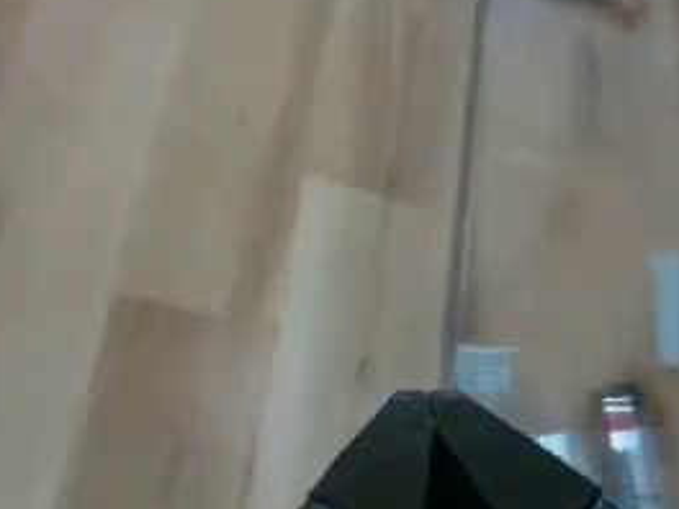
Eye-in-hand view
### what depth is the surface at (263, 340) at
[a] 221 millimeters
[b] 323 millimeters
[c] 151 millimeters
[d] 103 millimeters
[a] 221 millimeters

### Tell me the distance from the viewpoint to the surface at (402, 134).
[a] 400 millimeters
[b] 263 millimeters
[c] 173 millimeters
[b] 263 millimeters

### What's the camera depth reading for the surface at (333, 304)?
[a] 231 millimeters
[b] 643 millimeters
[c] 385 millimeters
[a] 231 millimeters

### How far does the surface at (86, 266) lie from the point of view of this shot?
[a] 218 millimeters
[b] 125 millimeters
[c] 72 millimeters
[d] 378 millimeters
[a] 218 millimeters

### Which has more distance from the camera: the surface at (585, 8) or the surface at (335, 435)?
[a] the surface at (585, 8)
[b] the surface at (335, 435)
[a] the surface at (585, 8)

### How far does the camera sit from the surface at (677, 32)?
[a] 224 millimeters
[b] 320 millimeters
[b] 320 millimeters

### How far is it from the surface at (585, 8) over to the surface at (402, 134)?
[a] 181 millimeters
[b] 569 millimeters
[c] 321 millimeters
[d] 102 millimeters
[d] 102 millimeters

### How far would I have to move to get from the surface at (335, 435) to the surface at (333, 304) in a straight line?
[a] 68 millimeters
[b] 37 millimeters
[b] 37 millimeters

